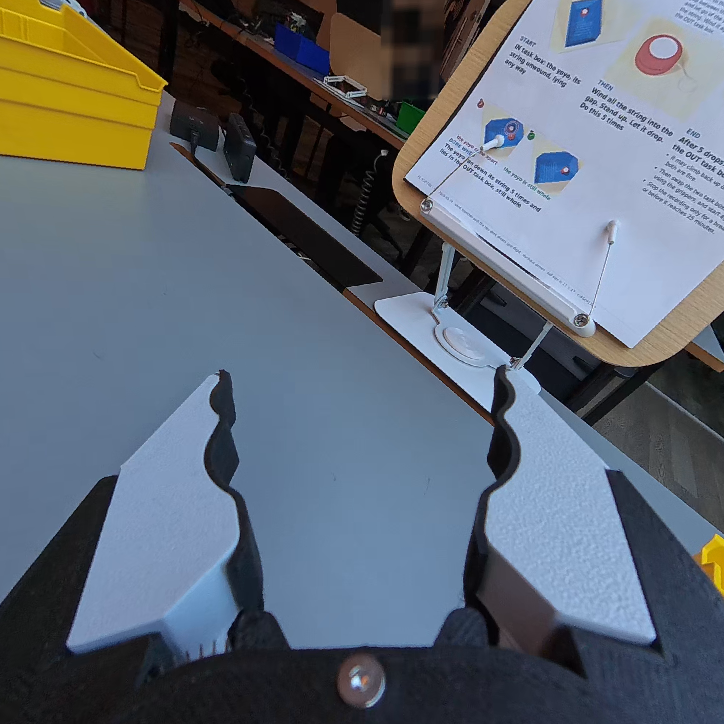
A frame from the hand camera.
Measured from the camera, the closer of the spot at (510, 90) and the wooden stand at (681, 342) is the wooden stand at (681, 342).
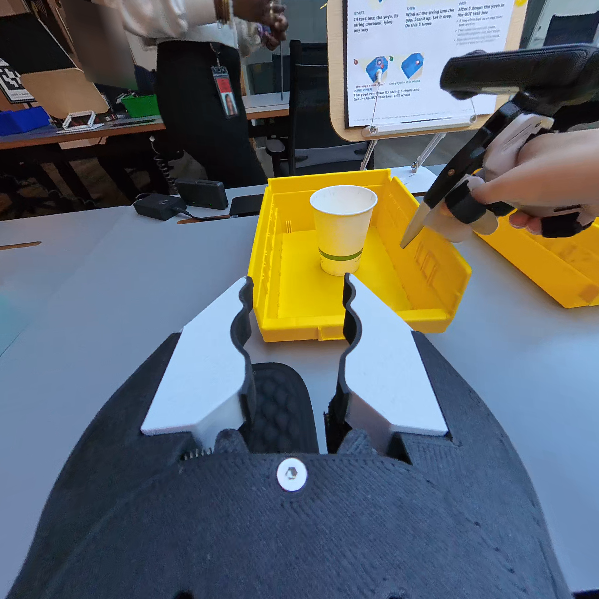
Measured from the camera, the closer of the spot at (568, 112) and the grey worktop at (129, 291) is the grey worktop at (129, 291).
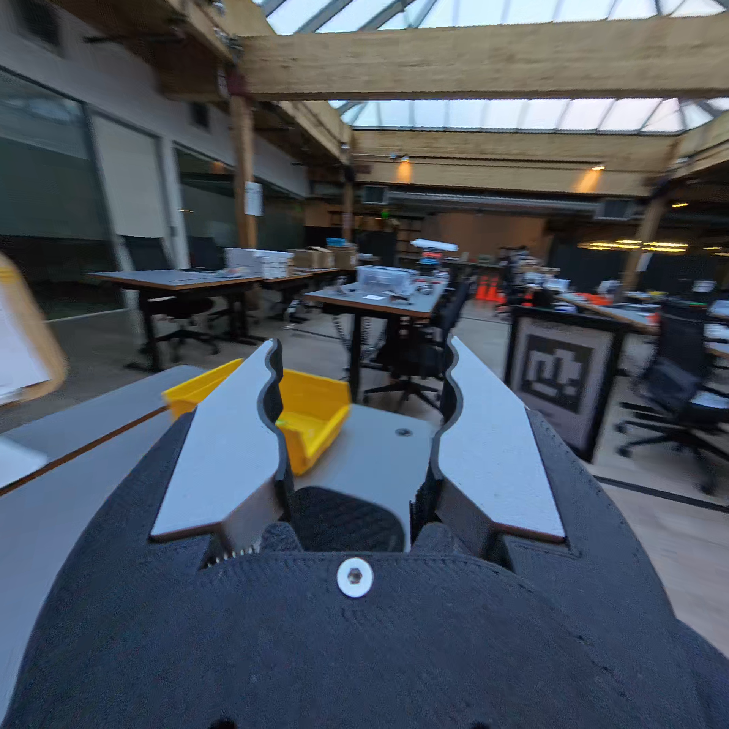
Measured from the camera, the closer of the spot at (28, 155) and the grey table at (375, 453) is the grey table at (375, 453).
